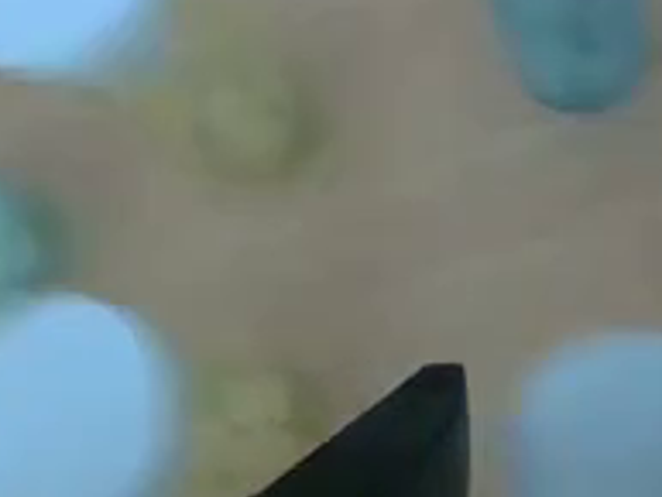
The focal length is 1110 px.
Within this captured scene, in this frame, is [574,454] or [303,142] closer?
[574,454]

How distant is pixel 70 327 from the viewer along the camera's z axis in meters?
0.125

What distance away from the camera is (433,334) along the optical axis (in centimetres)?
17.6

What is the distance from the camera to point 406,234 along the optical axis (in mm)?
180

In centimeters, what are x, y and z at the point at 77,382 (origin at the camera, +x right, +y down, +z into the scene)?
(-2.6, 1.4, 12.3)

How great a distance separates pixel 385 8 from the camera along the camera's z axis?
0.189 metres

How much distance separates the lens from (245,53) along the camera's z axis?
194 mm

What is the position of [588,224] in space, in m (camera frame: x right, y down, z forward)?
(0.041, -0.004, 0.172)

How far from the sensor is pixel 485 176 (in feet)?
0.585

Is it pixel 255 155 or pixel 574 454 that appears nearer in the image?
pixel 574 454

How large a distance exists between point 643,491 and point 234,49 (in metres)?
0.118

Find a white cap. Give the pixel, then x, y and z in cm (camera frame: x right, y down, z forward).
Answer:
(632, 471), at (2.9, 2.1, 10.2)

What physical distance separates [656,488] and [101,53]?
0.077 meters

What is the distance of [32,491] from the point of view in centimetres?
12.2

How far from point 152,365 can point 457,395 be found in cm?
3.7

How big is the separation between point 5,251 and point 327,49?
0.201ft

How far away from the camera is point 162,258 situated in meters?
0.192
